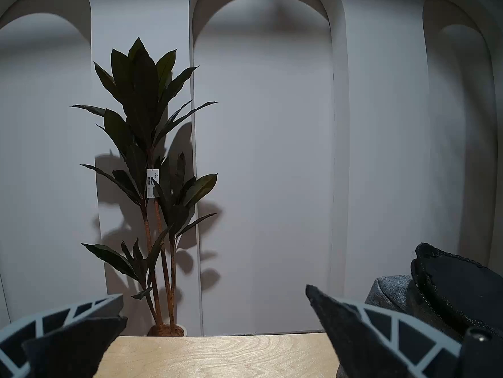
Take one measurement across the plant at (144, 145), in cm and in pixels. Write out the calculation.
Actual span ≈ 108.8 cm
Edges: (143, 45), (147, 303)
Span in the image = √((147 - 143)² + (303 - 45)²) = 258 px
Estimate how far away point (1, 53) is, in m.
1.389
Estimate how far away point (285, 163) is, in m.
1.578
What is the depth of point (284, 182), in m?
1.595
